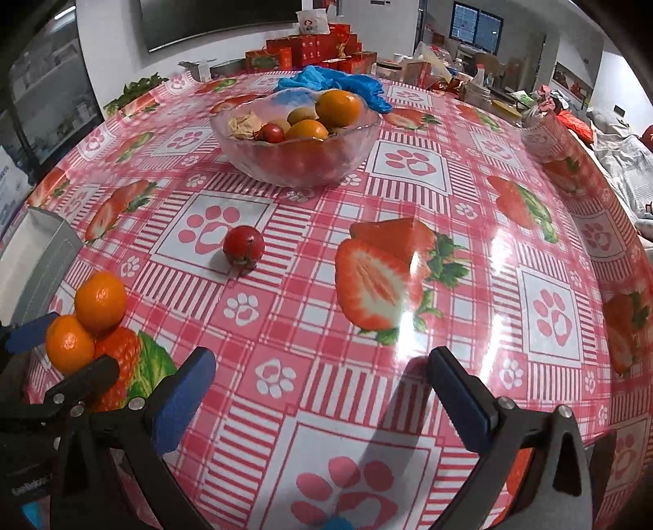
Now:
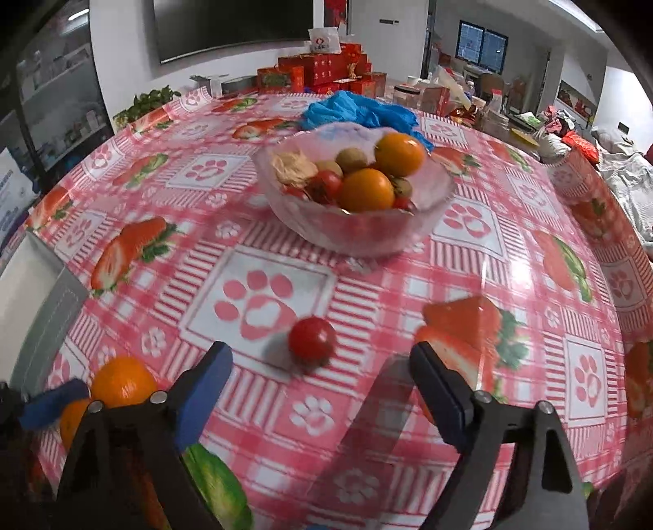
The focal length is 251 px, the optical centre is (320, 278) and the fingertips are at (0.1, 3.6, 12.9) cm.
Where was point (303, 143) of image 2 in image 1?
[256, 106]
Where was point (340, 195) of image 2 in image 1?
[278, 140]
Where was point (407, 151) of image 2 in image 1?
[340, 102]
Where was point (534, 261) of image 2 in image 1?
[485, 199]
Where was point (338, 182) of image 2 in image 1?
[280, 132]
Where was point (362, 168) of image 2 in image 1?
[302, 119]
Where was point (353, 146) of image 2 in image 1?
[303, 106]
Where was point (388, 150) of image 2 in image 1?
[326, 104]
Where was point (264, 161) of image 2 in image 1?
[222, 122]
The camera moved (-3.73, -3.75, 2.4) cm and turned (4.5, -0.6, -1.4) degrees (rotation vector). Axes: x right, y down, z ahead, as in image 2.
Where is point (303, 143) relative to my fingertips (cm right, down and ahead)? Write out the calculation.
Match in image 1: (256, 106)
Lens distortion: too large to triangulate
Estimated depth ≈ 16.8 cm
Right of the camera ≈ -1.3 cm
Down from the camera ≈ -10.1 cm
Offset = (right, down, depth) - fingertips = (-1.3, -10.1, 16.8) - (0.1, 3.6, 12.9) = (-1.4, -13.7, 3.9) cm
If I closed now, would that point be between the fingertips? no
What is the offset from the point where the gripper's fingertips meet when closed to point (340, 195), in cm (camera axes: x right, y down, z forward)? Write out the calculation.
Match in image 1: (278, 140)
Lens distortion: too large to triangulate
Estimated depth ≈ 15.0 cm
Right of the camera ≈ 1.2 cm
Down from the camera ≈ -5.2 cm
Offset = (right, down, depth) - fingertips = (1.2, -5.2, 15.0) - (0.1, 3.6, 12.9) = (1.1, -8.8, 2.1) cm
If I closed now, would that point be between the fingertips? no
